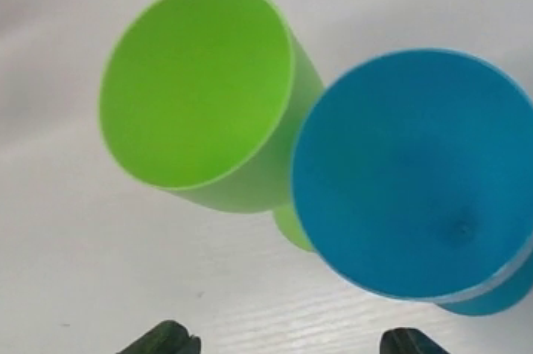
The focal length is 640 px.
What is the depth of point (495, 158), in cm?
25.6
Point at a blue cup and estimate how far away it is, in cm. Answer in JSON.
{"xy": [422, 153], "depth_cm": 26.9}
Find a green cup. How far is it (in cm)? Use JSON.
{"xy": [212, 87], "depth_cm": 28.2}
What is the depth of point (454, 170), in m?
0.279
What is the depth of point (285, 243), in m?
0.397
